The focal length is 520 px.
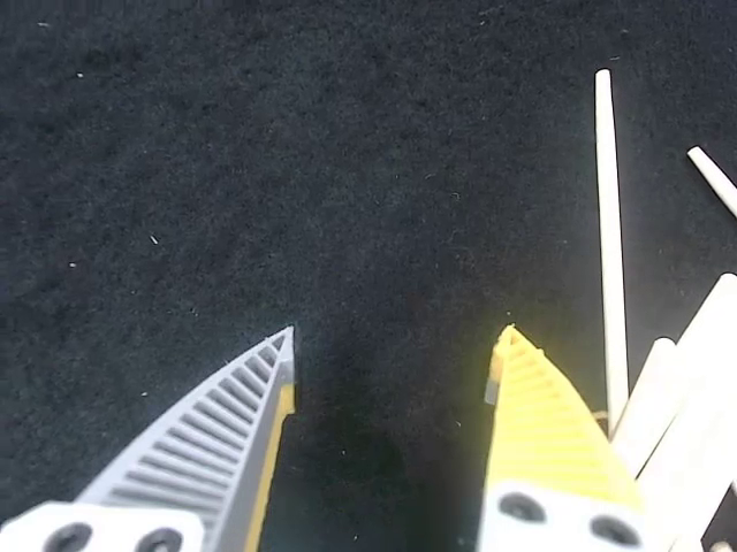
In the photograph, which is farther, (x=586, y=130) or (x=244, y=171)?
(x=586, y=130)

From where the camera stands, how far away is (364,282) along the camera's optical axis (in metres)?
0.158

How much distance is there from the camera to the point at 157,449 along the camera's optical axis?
89mm

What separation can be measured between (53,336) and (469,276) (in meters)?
0.120

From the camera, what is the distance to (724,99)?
0.196m

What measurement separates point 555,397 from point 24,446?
0.130 metres

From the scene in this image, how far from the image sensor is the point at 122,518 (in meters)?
0.069

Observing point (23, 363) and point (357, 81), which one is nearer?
point (23, 363)

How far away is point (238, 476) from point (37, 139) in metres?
0.122

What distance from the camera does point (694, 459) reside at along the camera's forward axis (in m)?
0.160

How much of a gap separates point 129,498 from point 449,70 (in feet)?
0.516

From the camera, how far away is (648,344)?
0.556ft

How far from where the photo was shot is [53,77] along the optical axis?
0.157 metres

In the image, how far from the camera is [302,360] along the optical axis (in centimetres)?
15.1

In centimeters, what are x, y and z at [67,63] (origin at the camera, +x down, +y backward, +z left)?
(-6.2, -15.8, 8.7)

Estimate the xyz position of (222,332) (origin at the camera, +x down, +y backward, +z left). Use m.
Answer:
(0.018, -0.149, 0.037)

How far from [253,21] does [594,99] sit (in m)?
0.120

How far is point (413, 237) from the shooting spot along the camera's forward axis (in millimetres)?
164

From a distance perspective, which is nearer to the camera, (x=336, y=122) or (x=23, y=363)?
(x=23, y=363)

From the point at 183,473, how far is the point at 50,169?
10.9 centimetres

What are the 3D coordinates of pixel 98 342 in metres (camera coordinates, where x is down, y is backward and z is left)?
(0.020, -0.143, 0.070)
